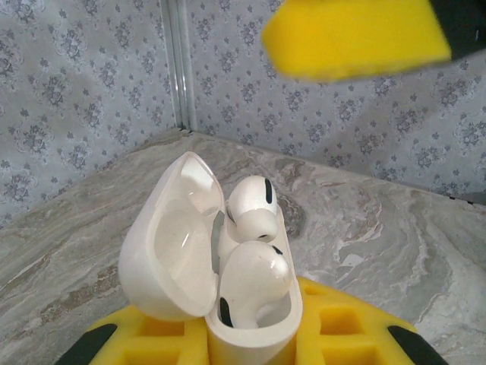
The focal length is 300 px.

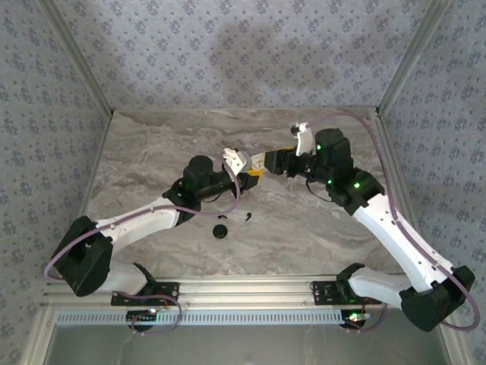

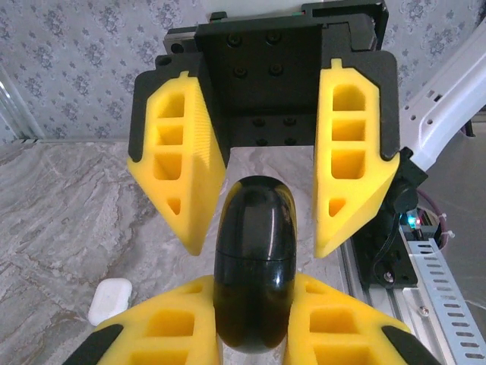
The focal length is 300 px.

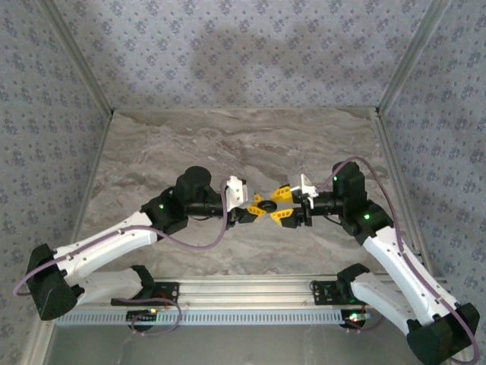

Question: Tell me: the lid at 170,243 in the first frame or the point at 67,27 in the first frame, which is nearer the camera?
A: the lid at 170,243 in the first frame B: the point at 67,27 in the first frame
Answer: A

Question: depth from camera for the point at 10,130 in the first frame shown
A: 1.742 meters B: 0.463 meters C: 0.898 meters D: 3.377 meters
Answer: B

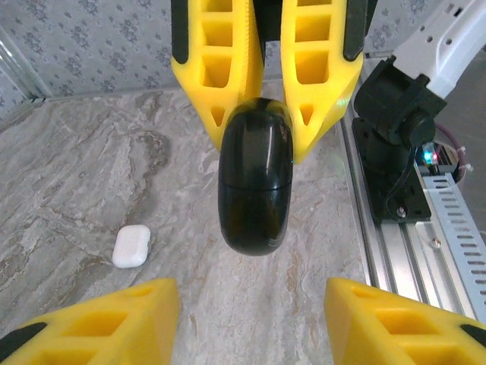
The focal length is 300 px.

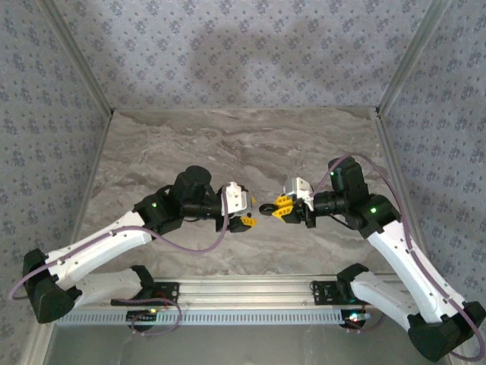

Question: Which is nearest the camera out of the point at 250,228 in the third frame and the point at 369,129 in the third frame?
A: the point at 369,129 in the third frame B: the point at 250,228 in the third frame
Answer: B

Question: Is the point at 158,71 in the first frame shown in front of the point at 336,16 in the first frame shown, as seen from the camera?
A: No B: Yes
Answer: A

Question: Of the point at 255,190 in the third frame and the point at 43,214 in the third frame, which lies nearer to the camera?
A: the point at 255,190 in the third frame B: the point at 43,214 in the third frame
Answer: A

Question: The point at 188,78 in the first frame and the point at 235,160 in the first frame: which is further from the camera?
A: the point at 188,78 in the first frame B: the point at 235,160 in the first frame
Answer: A

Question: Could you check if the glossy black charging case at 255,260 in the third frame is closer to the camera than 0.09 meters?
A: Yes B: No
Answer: A

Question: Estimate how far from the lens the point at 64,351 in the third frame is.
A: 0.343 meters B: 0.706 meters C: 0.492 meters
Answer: A

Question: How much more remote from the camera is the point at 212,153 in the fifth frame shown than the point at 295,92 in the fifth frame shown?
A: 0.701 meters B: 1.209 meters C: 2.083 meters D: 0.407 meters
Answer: D

